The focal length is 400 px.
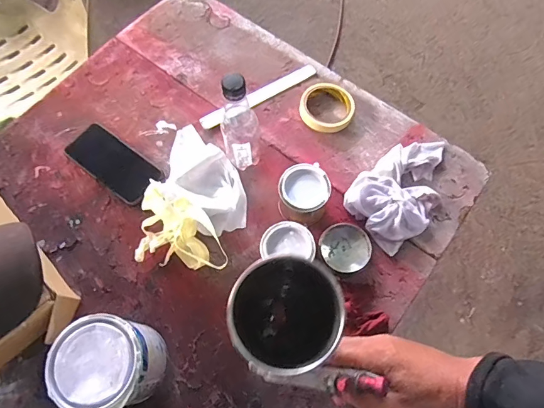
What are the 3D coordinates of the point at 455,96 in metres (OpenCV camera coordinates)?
(0.697, -0.410, 1.540)

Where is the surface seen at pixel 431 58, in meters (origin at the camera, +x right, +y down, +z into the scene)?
(0.633, -0.578, 1.602)

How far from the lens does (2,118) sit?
3.320 ft

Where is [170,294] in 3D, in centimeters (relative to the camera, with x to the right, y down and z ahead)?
(-14.9, 13.2, 59.4)

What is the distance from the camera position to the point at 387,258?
0.618 m

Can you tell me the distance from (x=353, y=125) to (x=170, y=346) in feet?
1.539

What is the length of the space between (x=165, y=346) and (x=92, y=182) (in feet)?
0.959

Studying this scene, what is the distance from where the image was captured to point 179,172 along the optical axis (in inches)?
25.39

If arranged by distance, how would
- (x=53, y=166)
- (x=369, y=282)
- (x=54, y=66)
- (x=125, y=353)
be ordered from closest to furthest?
(x=125, y=353) → (x=369, y=282) → (x=53, y=166) → (x=54, y=66)

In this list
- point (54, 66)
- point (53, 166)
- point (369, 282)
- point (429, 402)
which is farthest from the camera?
point (54, 66)

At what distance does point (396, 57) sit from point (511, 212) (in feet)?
2.425

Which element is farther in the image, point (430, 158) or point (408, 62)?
point (408, 62)

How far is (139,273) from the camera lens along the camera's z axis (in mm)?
605

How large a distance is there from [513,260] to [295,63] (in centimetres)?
99.2

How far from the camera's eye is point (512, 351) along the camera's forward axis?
1.206 metres

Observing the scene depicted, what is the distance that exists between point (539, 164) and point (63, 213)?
150.8 cm

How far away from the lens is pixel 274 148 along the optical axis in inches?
27.04

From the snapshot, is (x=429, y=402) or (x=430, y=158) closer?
(x=429, y=402)

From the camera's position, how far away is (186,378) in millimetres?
554

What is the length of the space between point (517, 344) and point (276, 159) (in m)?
1.027

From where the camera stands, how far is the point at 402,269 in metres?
0.612

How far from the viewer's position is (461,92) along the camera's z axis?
1541mm

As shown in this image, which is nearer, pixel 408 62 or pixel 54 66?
pixel 54 66
